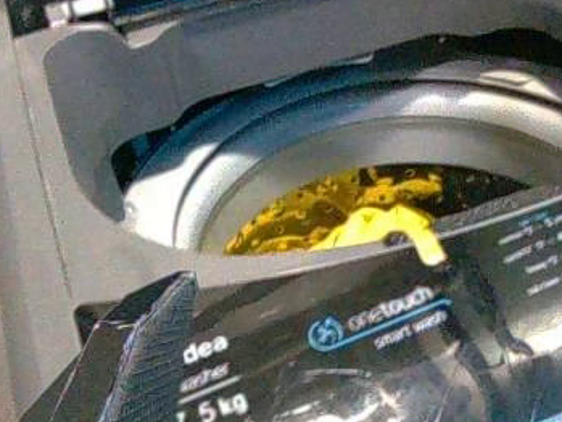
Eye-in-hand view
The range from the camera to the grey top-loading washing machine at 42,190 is 28.6 cm.
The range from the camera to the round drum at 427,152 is 60.1 cm.
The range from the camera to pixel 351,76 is 55.5 cm.
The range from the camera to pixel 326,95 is 55.9 cm.
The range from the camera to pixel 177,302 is 10.5 cm.
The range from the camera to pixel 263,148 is 55.7 cm.
